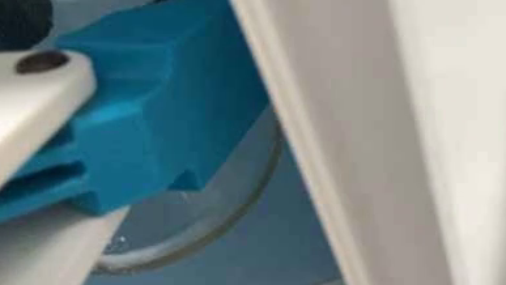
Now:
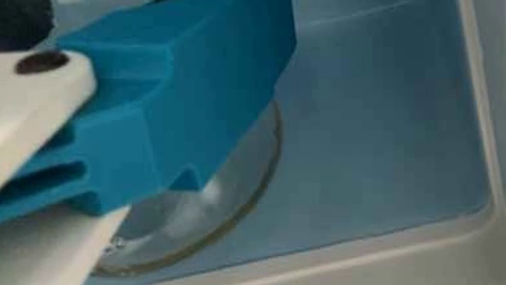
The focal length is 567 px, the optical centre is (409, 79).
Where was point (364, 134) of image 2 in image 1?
[287, 198]
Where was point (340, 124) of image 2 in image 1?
[268, 190]
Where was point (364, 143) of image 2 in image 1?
[287, 207]
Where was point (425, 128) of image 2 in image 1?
hidden
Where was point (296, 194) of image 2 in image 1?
[223, 256]
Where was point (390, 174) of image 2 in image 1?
[306, 235]
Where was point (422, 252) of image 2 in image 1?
out of view
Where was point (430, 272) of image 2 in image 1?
out of view
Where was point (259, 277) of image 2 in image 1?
out of view
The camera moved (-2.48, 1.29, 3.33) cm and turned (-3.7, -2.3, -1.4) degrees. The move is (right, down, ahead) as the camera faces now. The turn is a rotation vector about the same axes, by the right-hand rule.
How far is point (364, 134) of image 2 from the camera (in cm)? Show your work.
Same point in image 1: (287, 198)
Lens distortion: small
With the camera's turn undone = (287, 198) rotated by (3.7, 2.3, 1.4) degrees = (309, 157)
Parallax in x = 309 - 364 = -55 px
Pixels from centre = 309 - 409 = -100 px
Depth = (focal length * move right - pixels from centre * move ahead) / parallax = (567 * (-2.48) - (-100) * 3.33) / (-55) = (-1406.16 - (-333)) / (-55) = -1073.16 / (-55) = 19.5 cm
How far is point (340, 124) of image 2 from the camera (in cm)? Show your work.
Same point in image 1: (268, 190)
Lens distortion: small
With the camera's turn undone = (268, 190) rotated by (3.7, 2.3, 1.4) degrees = (291, 148)
Parallax in x = 291 - 340 = -49 px
Pixels from centre = 291 - 409 = -118 px
Depth = (focal length * move right - pixels from centre * move ahead) / parallax = (567 * (-2.48) - (-118) * 3.33) / (-49) = (-1406.16 - (-392.94)) / (-49) = -1013.22 / (-49) = 20.7 cm
